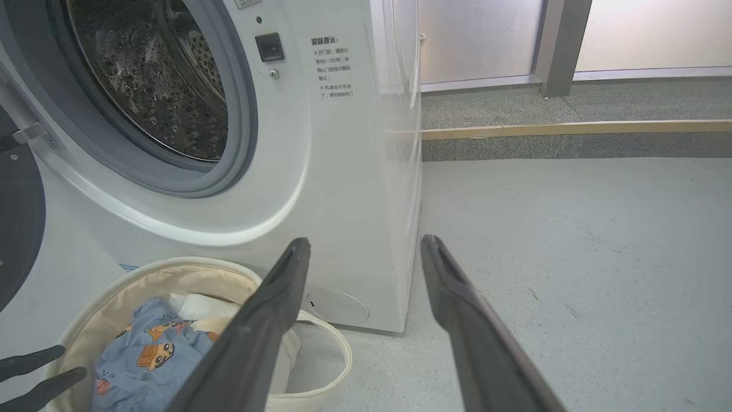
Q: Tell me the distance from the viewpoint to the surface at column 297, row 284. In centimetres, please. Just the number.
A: 8.6
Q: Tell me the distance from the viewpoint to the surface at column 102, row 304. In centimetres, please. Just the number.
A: 39.9
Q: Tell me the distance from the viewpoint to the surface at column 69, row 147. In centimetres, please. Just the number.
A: 38.7
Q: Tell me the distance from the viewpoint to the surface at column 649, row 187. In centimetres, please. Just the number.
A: 71.9
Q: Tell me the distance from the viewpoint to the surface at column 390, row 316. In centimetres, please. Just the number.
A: 44.3
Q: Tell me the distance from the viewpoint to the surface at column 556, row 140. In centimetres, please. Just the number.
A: 84.1
